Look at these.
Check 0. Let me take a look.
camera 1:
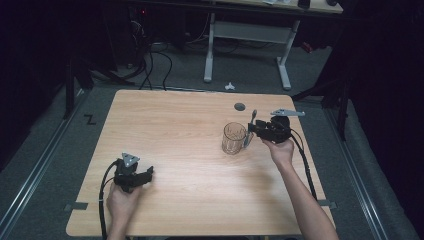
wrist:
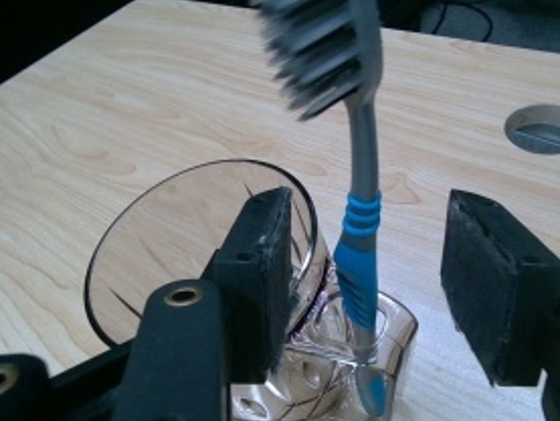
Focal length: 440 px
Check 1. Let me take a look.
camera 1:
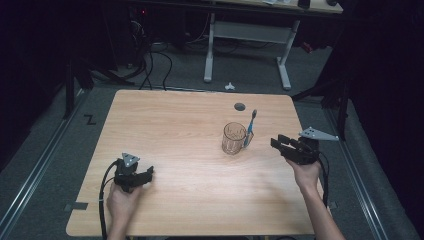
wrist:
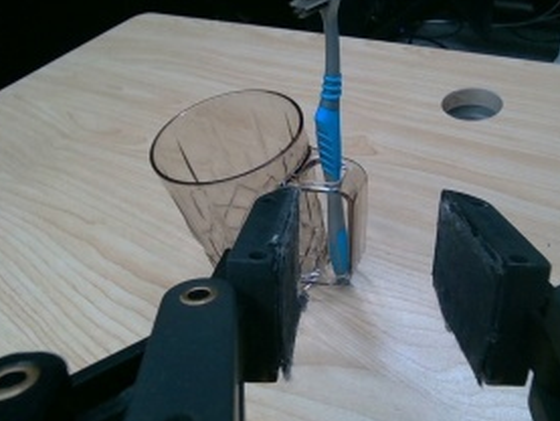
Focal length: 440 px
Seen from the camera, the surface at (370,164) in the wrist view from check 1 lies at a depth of 333 millimeters.
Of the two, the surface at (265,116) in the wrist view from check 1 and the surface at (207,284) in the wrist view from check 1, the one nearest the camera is the surface at (207,284) in the wrist view from check 1.
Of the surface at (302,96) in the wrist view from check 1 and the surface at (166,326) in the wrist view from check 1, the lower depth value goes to the surface at (166,326) in the wrist view from check 1.
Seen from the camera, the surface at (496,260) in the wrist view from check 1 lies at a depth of 71 millimeters.
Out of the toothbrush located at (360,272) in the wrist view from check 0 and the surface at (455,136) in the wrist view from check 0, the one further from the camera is the surface at (455,136) in the wrist view from check 0.
